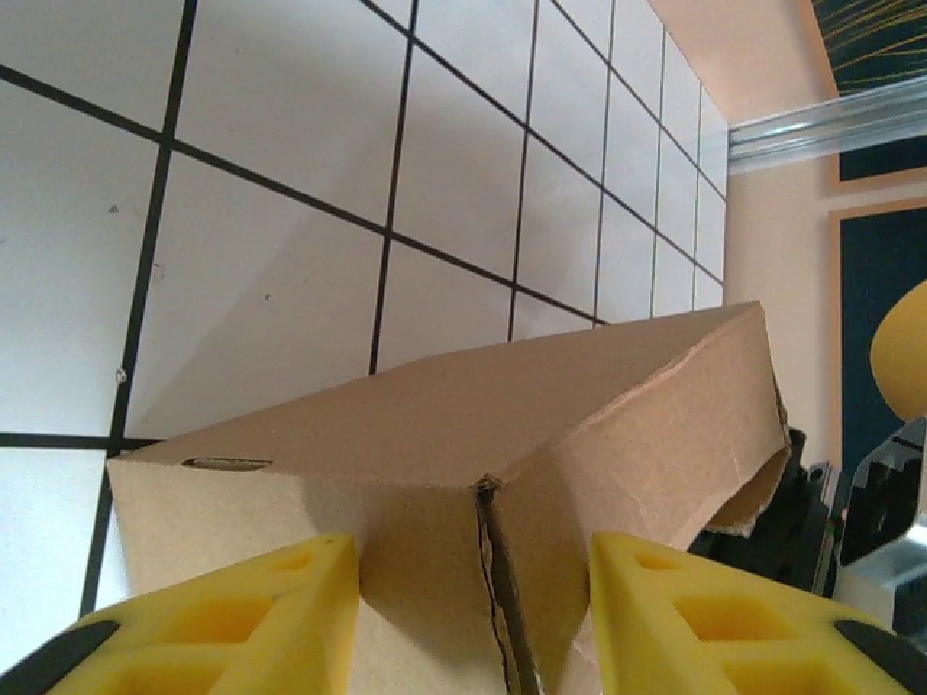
end effector tip to the cardboard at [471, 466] distance: 17 mm
